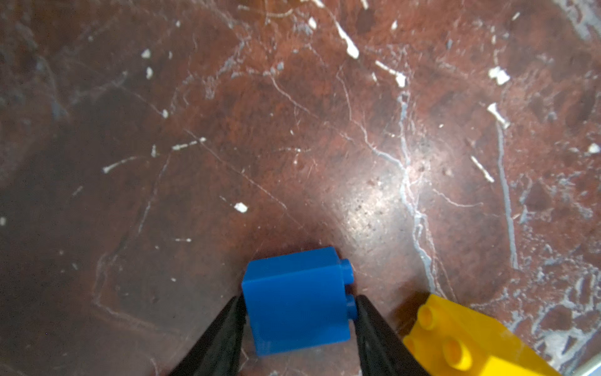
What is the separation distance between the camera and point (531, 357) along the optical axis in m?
0.08

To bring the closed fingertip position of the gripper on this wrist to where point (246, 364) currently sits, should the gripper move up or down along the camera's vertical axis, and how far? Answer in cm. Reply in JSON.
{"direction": "down", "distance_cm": 3.1}

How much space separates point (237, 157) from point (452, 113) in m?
0.09

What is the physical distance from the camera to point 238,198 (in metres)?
0.09

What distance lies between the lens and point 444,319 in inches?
3.42

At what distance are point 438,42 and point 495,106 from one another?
0.115 ft

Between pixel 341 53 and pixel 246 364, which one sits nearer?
pixel 341 53

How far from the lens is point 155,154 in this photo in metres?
0.09

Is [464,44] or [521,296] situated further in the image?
[521,296]

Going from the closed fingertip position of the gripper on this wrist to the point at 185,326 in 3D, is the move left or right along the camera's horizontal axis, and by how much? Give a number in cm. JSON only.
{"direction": "left", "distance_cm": 5.3}

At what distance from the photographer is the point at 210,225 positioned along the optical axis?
91 mm

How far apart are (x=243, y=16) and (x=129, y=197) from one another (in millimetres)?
81

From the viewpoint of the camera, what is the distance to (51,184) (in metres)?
0.09

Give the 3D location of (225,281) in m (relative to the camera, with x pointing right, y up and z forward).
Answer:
(-0.033, -0.040, 0.096)

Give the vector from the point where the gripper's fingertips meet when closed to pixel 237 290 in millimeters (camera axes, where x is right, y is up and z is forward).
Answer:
(-28, 6, 3)

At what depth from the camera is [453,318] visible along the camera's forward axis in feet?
0.28

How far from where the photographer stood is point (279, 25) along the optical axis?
8.0 centimetres

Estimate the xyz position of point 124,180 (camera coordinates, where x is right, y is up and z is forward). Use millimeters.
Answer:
(-72, 2, 87)

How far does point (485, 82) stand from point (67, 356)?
21.8cm

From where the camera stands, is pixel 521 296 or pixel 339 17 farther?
pixel 521 296

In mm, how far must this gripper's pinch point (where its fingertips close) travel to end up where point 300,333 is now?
10

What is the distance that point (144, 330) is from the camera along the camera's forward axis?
3.87 inches

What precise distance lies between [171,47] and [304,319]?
0.361 feet

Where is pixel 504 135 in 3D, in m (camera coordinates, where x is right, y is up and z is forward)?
(0.088, 0.020, 0.090)

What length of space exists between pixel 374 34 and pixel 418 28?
0.02m
